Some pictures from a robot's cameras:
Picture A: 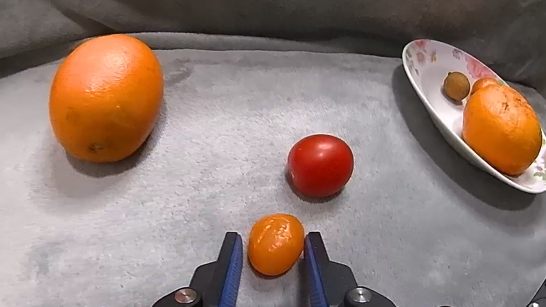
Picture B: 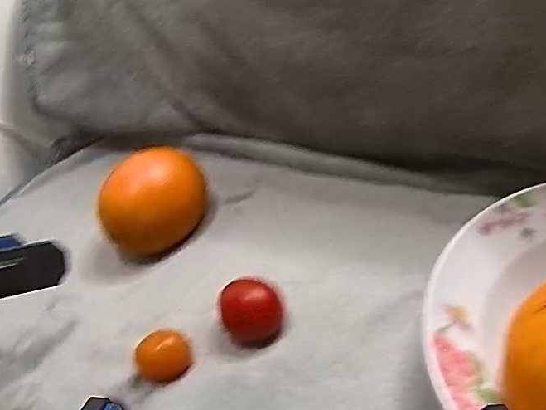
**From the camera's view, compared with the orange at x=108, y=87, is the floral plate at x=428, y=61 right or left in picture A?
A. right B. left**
A

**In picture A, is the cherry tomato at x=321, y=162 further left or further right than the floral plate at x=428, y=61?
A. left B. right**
A

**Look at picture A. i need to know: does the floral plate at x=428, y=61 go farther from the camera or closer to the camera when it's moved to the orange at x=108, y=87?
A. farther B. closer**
B

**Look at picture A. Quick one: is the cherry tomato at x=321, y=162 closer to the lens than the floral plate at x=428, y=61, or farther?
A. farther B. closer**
B

